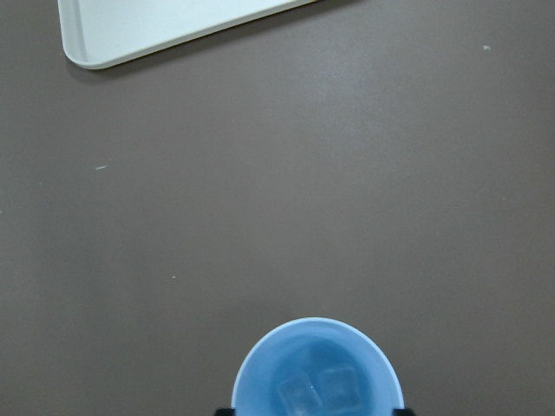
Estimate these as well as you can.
Of point x=429, y=341 and point x=158, y=128, the one with the larger depth is point x=158, y=128.
Of point x=169, y=403 and point x=349, y=36, the one with the larger depth is point x=349, y=36.
Of point x=101, y=231 and point x=99, y=32, the one with the larger depth is point x=99, y=32.
The estimated distance from point x=429, y=341 to point x=101, y=231 is 0.248m.
